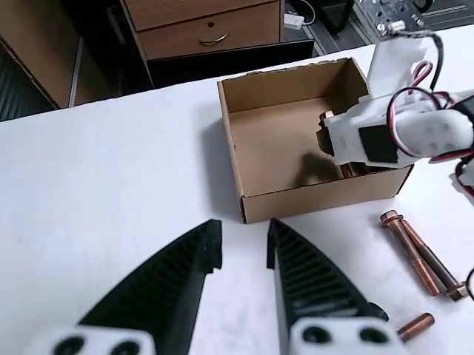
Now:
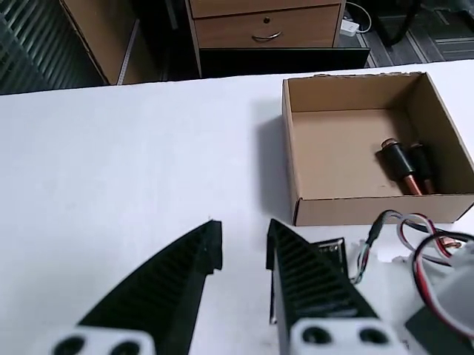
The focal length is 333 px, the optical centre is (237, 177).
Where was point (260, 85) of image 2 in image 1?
[199, 90]
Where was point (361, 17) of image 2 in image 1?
[305, 9]
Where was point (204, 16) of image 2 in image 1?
[148, 28]
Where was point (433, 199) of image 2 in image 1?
[370, 177]
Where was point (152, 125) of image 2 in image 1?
[95, 145]
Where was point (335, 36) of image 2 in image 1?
[281, 31]
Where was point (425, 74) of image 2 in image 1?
[351, 59]
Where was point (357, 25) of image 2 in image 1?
[302, 18]
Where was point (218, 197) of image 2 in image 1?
[169, 208]
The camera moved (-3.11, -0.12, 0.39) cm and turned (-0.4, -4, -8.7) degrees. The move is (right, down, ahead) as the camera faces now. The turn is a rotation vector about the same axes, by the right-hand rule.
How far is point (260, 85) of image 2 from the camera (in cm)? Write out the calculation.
Match in image 1: (199, 90)
Lens distortion: small
Corrected for the turn = (199, 90) rotated by (0.4, 4, 8.7) degrees = (236, 85)
Parallax in x = 236 - 260 = -24 px
Pixels from centre = 236 - 237 = -1 px
Depth = (focal length × move right - pixels from centre × move ahead) / parallax = (333 × (-3.11) - (-1) × 0.39) / (-24) = (-1035.63 - (-0.39)) / (-24) = -1035.24 / (-24) = 43.1 cm
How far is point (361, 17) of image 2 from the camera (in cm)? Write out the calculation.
Match in image 1: (305, 9)
Lens distortion: small
Corrected for the turn = (305, 9) rotated by (0.4, 4, 8.7) degrees = (355, 17)
Parallax in x = 355 - 361 = -6 px, too small to triangulate
Depth ≈ 174.3 cm
